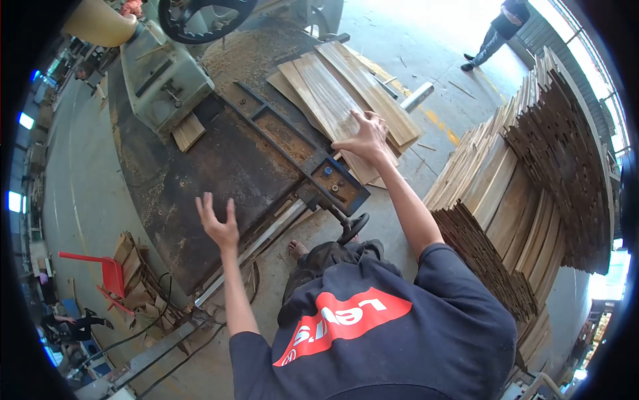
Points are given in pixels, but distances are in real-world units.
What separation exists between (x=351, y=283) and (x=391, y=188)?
221 mm

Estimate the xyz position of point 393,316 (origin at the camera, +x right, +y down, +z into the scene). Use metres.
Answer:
(0.090, 0.146, 0.225)

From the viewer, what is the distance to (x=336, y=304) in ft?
0.964

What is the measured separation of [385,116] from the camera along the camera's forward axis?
56.6cm

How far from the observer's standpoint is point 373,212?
1.428 meters

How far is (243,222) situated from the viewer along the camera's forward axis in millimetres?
554

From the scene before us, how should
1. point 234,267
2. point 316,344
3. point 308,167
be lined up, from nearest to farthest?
point 316,344 < point 234,267 < point 308,167

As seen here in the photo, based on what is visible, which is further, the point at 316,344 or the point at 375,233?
the point at 375,233

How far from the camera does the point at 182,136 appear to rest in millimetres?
556

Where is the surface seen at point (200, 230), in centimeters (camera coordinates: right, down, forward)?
(-37.5, 8.3, 54.4)

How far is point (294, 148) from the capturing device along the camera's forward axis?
0.563 m

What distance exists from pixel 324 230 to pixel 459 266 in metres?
1.158

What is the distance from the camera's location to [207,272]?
1.774 feet

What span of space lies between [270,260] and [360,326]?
49.34 inches

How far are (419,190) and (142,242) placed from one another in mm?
2490

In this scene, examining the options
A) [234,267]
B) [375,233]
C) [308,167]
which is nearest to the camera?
[234,267]

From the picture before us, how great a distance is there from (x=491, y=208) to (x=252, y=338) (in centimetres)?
94.7

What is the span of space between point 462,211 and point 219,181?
90.0 cm

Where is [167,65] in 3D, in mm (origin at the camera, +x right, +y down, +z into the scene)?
(-443, -391, 351)

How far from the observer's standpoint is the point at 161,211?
0.537 m

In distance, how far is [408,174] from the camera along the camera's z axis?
1.434 metres

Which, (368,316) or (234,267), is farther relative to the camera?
(234,267)
